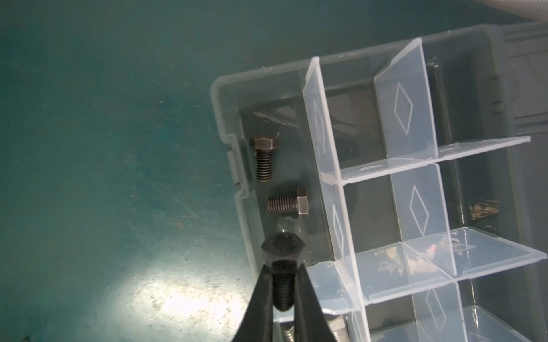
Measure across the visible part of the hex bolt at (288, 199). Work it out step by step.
Actual size ≈ 3.3 cm
Endpoints: (269, 197), (307, 202)
Size in the image = √((307 − 269)² + (202 − 197)²) = 38 px
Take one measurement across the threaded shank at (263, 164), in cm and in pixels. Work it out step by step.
Actual size ≈ 2.5 cm
Endpoints: (262, 181), (265, 150)
Size in the image = √((265 − 262)² + (181 − 150)²) = 31 px
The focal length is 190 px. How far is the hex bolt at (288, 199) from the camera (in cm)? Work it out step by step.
Depth = focal length × actual size / size in the image = 190 × 3.3 / 38 = 16.5 cm
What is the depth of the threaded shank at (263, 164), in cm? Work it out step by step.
Depth = focal length × actual size / size in the image = 190 × 2.5 / 31 = 15.3 cm
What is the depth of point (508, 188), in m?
0.14
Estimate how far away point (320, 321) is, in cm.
6.1
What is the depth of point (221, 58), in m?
0.17
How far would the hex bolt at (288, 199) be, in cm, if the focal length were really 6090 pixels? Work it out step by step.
Depth = focal length × actual size / size in the image = 6090 × 3.3 / 38 = 528.9 cm
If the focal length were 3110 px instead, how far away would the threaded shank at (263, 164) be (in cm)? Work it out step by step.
Depth = focal length × actual size / size in the image = 3110 × 2.5 / 31 = 250.8 cm
